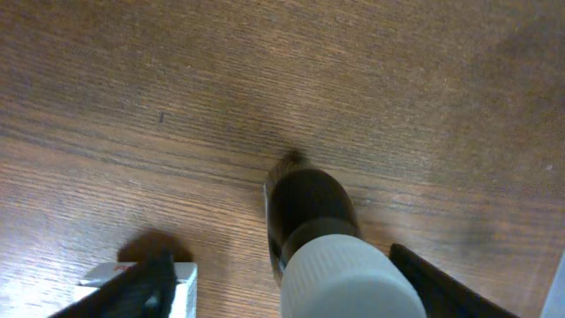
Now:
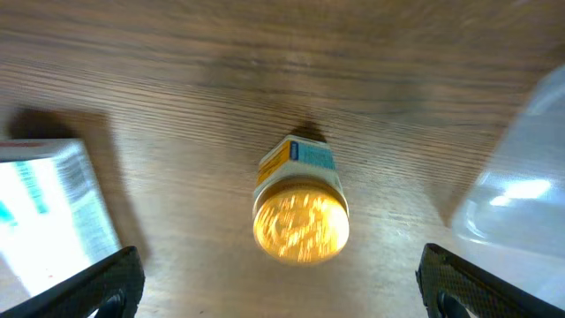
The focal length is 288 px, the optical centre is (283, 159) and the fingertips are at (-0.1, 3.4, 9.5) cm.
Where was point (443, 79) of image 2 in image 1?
[505, 217]
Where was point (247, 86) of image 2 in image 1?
[361, 219]
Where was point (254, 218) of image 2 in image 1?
out of view
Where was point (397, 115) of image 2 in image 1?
[473, 245]
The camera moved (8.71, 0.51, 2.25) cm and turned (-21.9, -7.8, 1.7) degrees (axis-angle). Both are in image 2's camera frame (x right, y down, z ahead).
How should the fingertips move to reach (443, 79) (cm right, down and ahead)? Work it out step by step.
In image 1: (505, 217)
Lens distortion: small
With the camera's turn undone = (505, 217) rotated by (21.9, 7.8, -1.7) degrees = (576, 97)
Disparity in x = 576 − 443 = 133 px
Pixels from centre = 576 − 283 = 293 px
Depth = (focal length × move right − pixels from centre × move ahead) / disparity = (288 × 8.71 − 293 × 2.25) / 133 = (2508.48 − 659.25) / 133 = 1849.23 / 133 = 13.9 cm
Right of the camera = (x − centre x) × depth / focal length = (443 − 283) × 13.9 / 288 = 7.7 cm
Down from the camera = (y − centre y) × depth / focal length = (79 − 159) × 13.9 / 288 = -3.9 cm
Offset = (right, down, depth) − fingertips = (7.7, -3.9, 13.9) − (-0.1, 3.4, 9.5) = (7.8, -7.3, 4.4) cm
Between the fingers? no
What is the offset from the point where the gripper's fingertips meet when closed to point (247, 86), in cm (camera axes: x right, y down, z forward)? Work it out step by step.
In image 1: (361, 219)
Lens distortion: small
With the camera's turn undone = (361, 219) rotated by (21.9, 7.8, -1.7) degrees = (405, 104)
Disparity in x = 405 − 247 = 158 px
Pixels from centre = 405 − 283 = 122 px
Depth = (focal length × move right − pixels from centre × move ahead) / disparity = (288 × 8.71 − 122 × 2.25) / 158 = (2508.48 − 274.5) / 158 = 2233.98 / 158 = 14.1 cm
Right of the camera = (x − centre x) × depth / focal length = (247 − 283) × 14.1 / 288 = -1.8 cm
Down from the camera = (y − centre y) × depth / focal length = (86 − 159) × 14.1 / 288 = -3.6 cm
Offset = (right, down, depth) − fingertips = (-1.8, -3.6, 14.1) − (-0.1, 3.4, 9.5) = (-1.7, -7.0, 4.6) cm
Between the fingers? no
